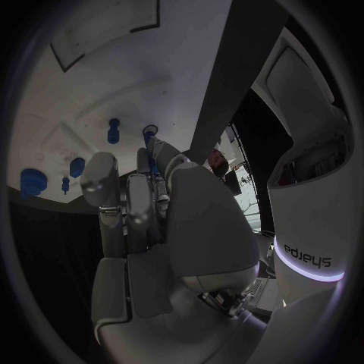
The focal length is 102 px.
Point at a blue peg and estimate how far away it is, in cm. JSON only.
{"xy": [114, 131], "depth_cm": 9.1}
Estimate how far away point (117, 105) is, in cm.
8.2
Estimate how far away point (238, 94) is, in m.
0.137
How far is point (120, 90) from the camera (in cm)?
7.3
